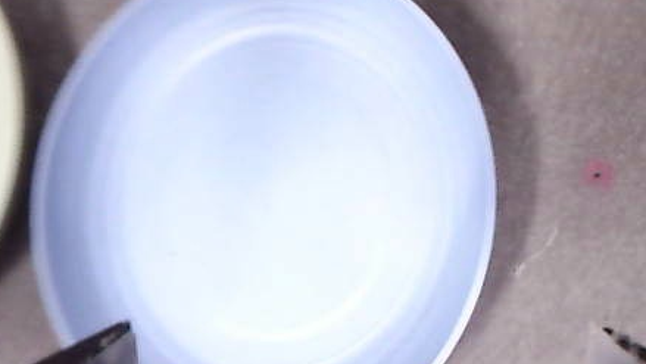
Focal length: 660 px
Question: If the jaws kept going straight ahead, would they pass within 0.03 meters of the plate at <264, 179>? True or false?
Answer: false

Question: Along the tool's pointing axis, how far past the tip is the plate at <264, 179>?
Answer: around 0.157 meters

